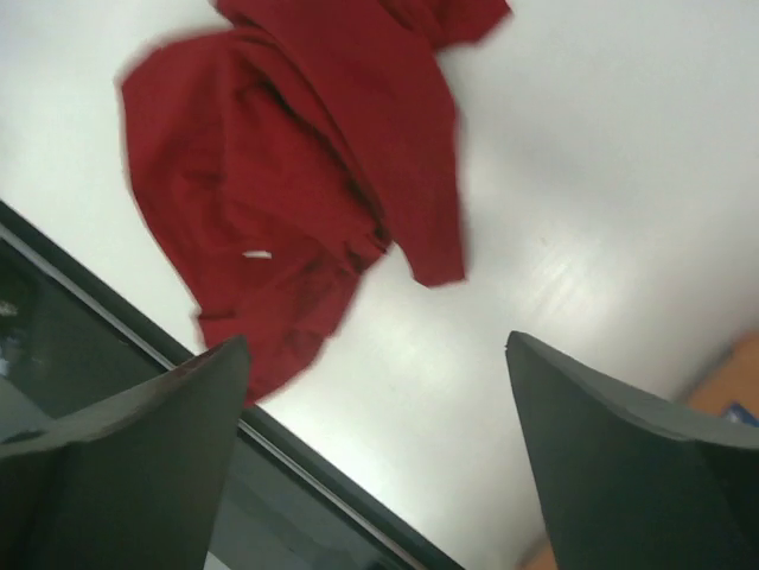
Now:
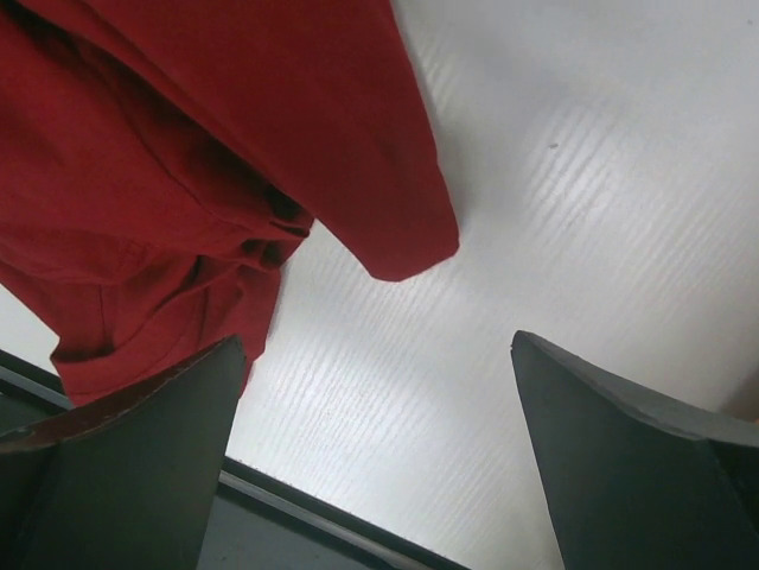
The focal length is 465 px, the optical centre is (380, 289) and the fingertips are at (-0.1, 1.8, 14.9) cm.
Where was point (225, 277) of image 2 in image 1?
[327, 276]
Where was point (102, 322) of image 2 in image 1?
[234, 294]
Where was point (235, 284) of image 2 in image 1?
[332, 281]
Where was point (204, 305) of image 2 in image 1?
[306, 293]
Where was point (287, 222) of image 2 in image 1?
[378, 240]
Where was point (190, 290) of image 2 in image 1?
[304, 278]
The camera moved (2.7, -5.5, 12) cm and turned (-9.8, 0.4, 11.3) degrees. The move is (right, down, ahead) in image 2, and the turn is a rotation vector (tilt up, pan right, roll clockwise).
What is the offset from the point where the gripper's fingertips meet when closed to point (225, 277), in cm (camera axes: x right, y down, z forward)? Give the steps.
In image 1: (327, 276)
Lens distortion: small
With the camera's turn undone = (327, 276) rotated by (9.8, -0.4, -11.3) degrees = (313, 207)
Shift in x = 313 − 225 = 88 px
Pixels from centre = 313 − 380 = -67 px
Depth = (focal length × move right − pixels from centre × move ahead) ÷ shift = (465 × 2.7 − (-67) × 12) ÷ 88 = (1255.5 − (-804)) ÷ 88 = 2059.5 ÷ 88 = 23.4 cm
Right of the camera = (x − centre x) × depth ÷ focal length = (225 − 380) × 23.4 ÷ 465 = -7.8 cm
Down from the camera = (y − centre y) × depth ÷ focal length = (277 − 289) × 23.4 ÷ 465 = -0.6 cm
Offset = (right, down, depth) − fingertips = (-7.8, -0.6, 23.4) − (-0.1, 1.8, 14.9) = (-7.7, -2.4, 8.5) cm
Between the fingers? no
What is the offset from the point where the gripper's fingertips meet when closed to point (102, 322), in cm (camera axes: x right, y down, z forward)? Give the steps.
In image 1: (234, 294)
Lens distortion: small
With the camera's turn undone = (234, 294) rotated by (9.8, -0.4, -11.3) degrees = (225, 244)
Shift in x = 225 − 102 = 123 px
Pixels from centre = 225 − 380 = -155 px
Depth = (focal length × move right − pixels from centre × move ahead) ÷ shift = (465 × 2.7 − (-155) × 12) ÷ 123 = (1255.5 − (-1860)) ÷ 123 = 3115.5 ÷ 123 = 25.3 cm
Right of the camera = (x − centre x) × depth ÷ focal length = (102 − 380) × 25.3 ÷ 465 = -15.1 cm
Down from the camera = (y − centre y) × depth ÷ focal length = (322 − 289) × 25.3 ÷ 465 = 1.8 cm
Offset = (right, down, depth) − fingertips = (-15.1, 1.8, 25.3) − (-0.1, 1.8, 14.9) = (-15.0, 0.0, 10.4) cm
Between the fingers? no
